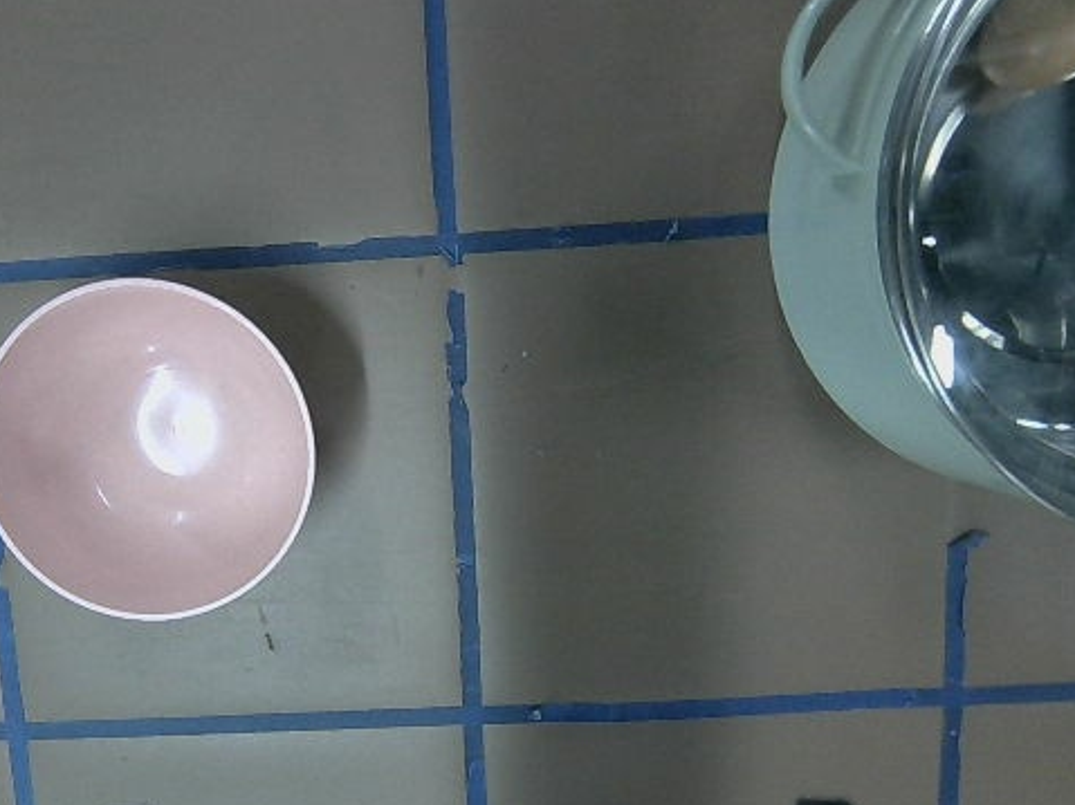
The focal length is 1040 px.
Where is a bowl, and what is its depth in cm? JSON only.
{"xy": [142, 440], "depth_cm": 51.0}
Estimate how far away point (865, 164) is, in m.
0.363
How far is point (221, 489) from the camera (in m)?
0.512
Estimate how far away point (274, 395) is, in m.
0.484
